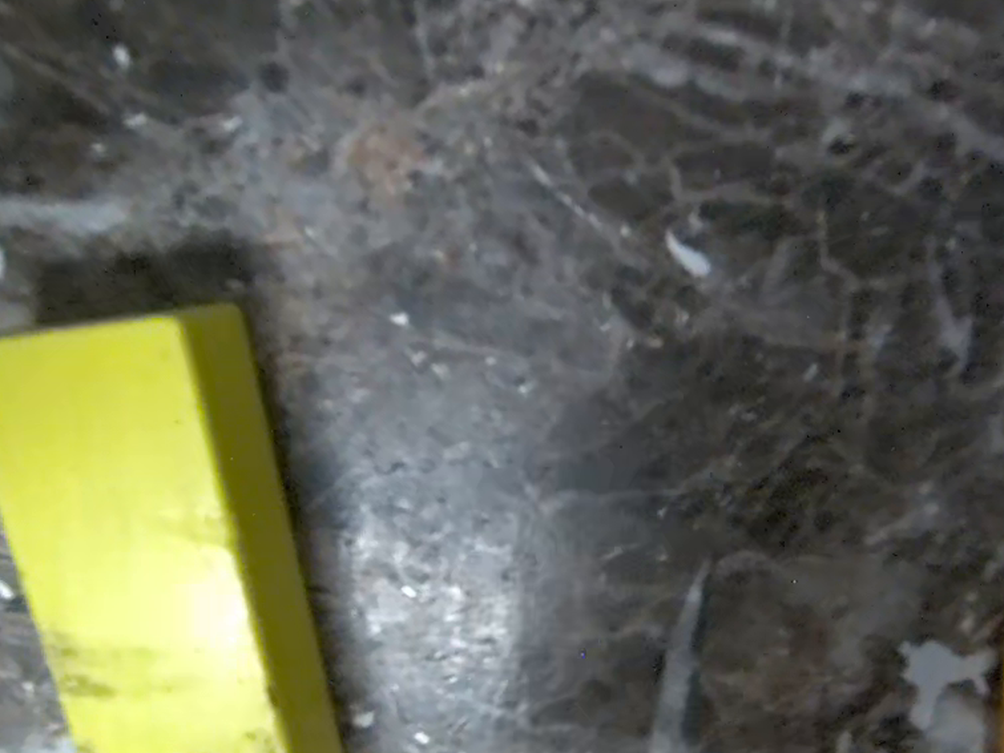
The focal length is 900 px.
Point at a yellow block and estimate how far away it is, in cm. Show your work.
Location: (123, 429)
Opposite edges: (60, 698), (316, 639)
Size in the image = √((316 − 60)² + (698 − 639)²) = 263 px
Actual size ≈ 3.1 cm
Distance = focal length × actual size / size in the image = 900 × 3.1 / 263 = 10.6 cm
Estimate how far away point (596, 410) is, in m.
0.11
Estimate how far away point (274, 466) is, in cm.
11.2
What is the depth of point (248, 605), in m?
0.10
